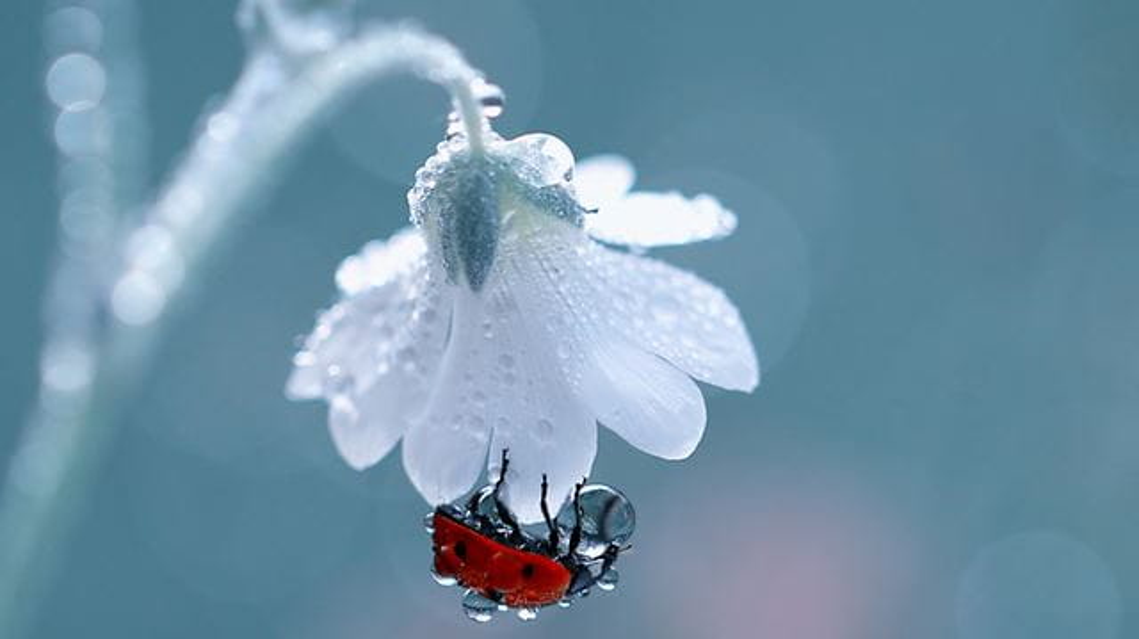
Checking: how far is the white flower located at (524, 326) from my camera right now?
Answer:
0.079 m.
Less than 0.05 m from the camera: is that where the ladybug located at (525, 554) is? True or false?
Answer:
False.
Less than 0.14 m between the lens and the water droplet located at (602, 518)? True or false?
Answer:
True.
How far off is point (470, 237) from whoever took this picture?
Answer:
0.078 m.
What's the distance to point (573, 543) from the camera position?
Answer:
0.078 m.
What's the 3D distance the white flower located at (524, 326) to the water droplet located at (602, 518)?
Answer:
0.008 m.
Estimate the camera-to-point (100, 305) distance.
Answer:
0.091 m.
